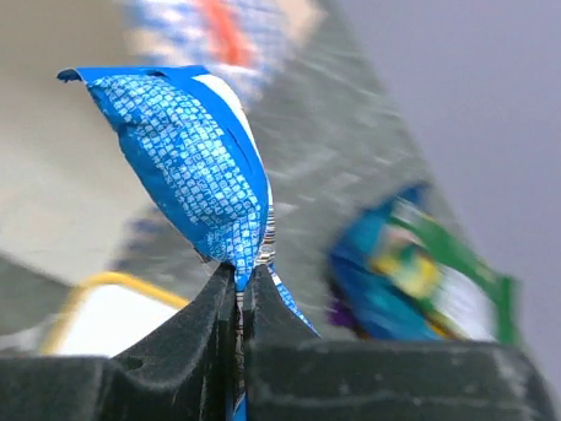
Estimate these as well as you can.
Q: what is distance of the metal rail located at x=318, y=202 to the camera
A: No metal rail in this image
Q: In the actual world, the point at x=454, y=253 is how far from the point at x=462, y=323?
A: ~3.2 inches
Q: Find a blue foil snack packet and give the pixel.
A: x=194, y=169
